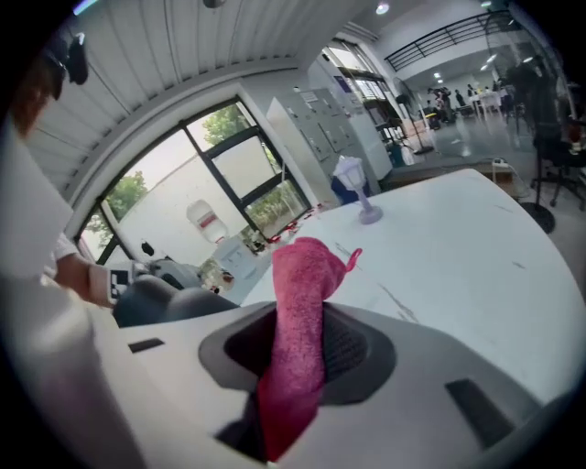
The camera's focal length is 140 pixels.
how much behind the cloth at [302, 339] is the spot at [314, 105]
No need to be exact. 50 inches
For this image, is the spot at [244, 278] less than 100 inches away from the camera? Yep
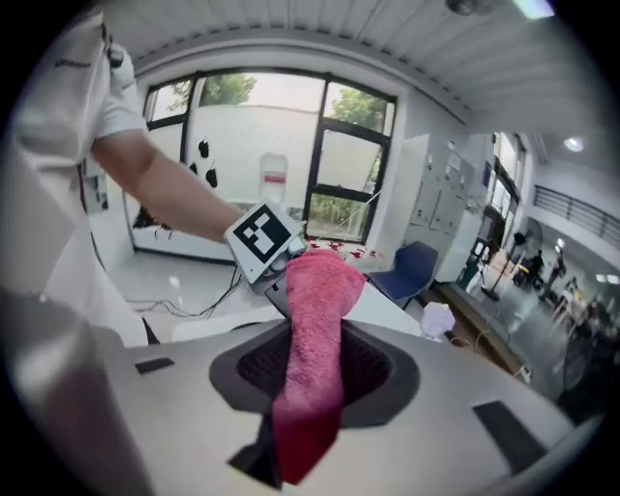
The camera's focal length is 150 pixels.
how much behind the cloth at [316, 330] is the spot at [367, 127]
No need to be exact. 57 inches
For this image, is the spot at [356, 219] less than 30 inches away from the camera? Nope
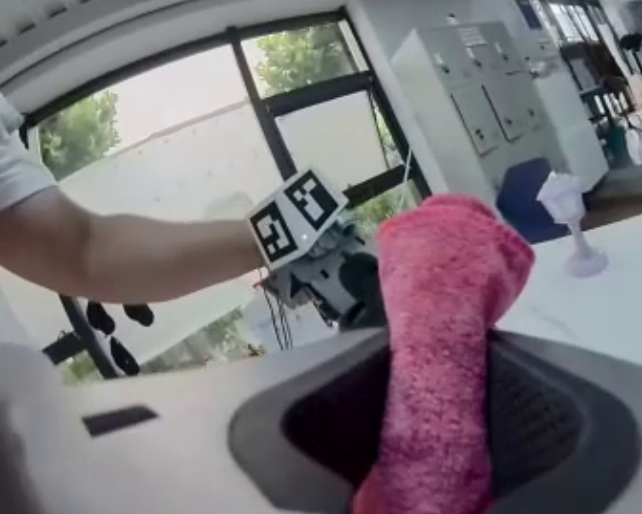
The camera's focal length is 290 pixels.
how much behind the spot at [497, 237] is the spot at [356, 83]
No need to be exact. 75 inches
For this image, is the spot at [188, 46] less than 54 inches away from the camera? Nope
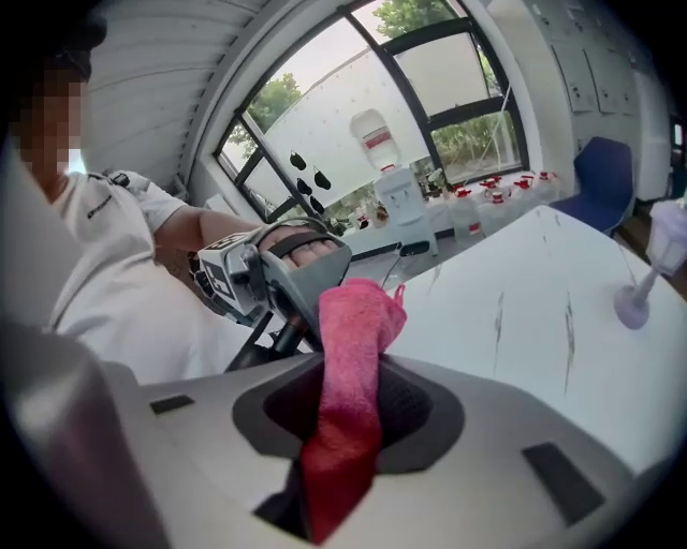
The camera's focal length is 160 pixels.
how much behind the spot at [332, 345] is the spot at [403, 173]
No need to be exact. 37 inches
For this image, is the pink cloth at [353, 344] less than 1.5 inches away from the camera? Nope
